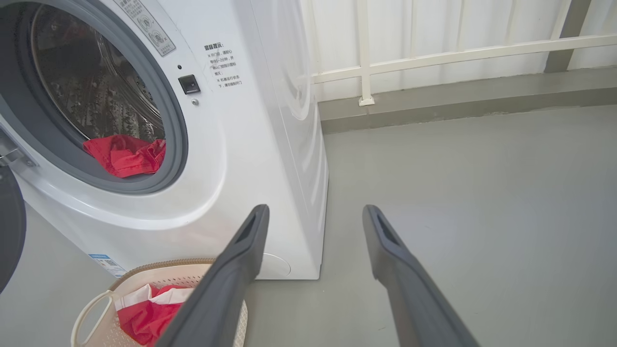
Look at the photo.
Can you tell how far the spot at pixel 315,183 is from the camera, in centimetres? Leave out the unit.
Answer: 53.4
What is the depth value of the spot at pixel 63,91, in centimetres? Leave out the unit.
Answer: 43.0
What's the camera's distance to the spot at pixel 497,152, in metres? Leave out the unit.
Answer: 0.711
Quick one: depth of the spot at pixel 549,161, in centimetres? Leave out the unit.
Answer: 63.3
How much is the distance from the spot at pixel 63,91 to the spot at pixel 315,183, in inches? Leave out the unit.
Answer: 20.7
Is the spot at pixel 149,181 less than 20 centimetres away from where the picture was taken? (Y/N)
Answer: N
